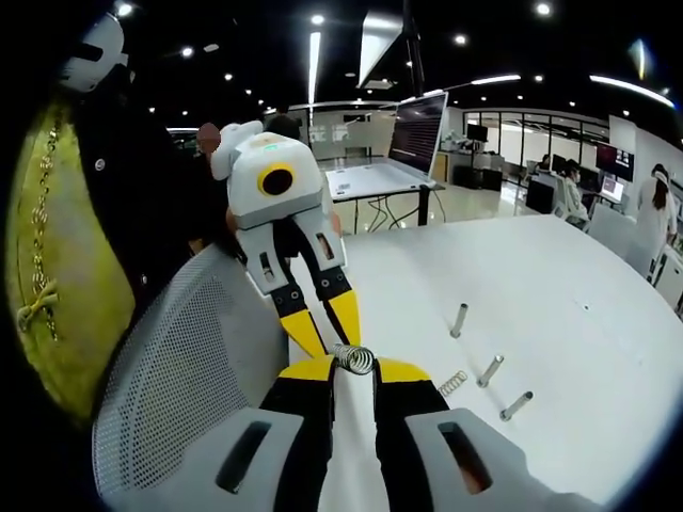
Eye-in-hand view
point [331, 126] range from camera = 504 centimeters
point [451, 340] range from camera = 30 centimeters
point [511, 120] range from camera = 382 centimeters
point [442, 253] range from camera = 52 centimeters
